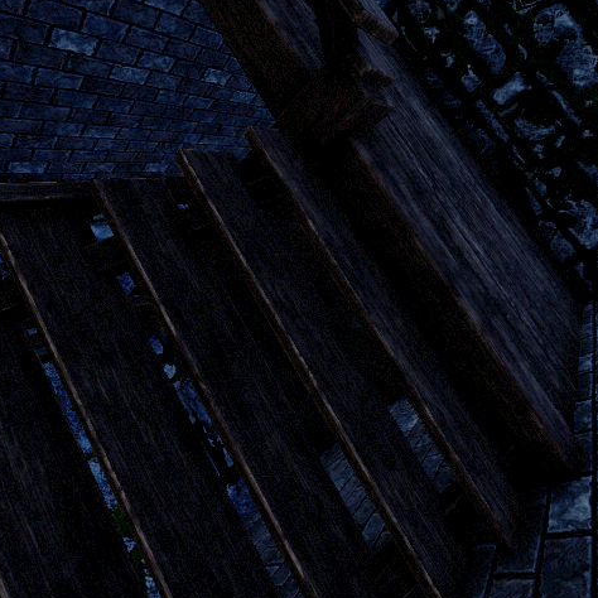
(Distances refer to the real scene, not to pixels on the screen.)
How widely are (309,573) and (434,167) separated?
2.70m

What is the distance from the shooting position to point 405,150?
2.75 m

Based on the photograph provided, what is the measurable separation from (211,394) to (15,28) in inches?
117

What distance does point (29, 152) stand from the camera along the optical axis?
12.2 feet

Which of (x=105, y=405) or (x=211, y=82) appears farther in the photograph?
(x=211, y=82)

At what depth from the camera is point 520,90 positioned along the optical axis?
409cm

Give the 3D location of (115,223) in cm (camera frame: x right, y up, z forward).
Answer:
(-75, 31, 162)

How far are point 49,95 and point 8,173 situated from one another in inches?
41.1

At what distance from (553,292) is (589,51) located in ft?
7.68

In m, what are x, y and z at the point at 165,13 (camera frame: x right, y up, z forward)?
(-1.10, 2.36, 3.14)

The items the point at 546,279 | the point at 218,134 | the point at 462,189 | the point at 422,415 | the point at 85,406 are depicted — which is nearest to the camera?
the point at 85,406

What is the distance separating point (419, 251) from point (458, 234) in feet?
2.54

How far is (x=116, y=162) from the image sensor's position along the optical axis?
4.54 meters

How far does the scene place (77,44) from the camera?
2.99 m

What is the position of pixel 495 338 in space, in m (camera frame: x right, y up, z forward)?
(0.96, -0.18, 2.00)

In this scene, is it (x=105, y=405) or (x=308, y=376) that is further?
(x=308, y=376)

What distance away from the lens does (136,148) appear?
4501 mm

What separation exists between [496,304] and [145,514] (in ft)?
6.86

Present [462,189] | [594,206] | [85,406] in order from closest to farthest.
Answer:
[85,406] → [462,189] → [594,206]

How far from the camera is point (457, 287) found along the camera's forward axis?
2005 mm

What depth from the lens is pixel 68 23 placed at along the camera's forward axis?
2804 millimetres

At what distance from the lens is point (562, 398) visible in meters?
2.39

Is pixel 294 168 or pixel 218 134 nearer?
pixel 294 168
